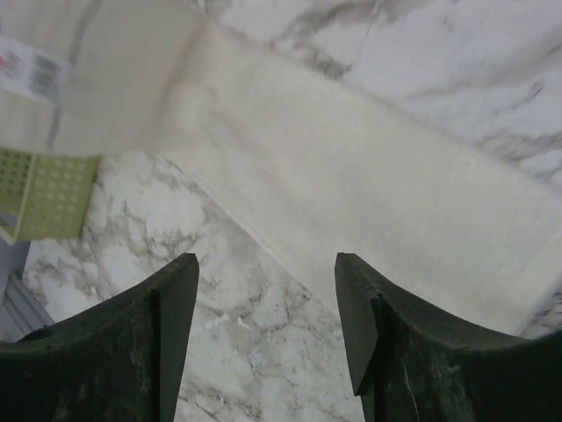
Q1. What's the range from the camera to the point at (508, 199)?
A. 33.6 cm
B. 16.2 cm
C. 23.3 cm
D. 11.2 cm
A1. C

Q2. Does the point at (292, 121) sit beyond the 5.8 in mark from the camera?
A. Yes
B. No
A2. A

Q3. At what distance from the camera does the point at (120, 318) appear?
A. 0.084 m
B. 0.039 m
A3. A

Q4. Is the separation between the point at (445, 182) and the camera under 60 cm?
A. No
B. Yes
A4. B

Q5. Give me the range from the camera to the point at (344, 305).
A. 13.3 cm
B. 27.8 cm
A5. A

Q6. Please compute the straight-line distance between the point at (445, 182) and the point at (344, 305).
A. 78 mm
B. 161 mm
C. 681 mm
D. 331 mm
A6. B

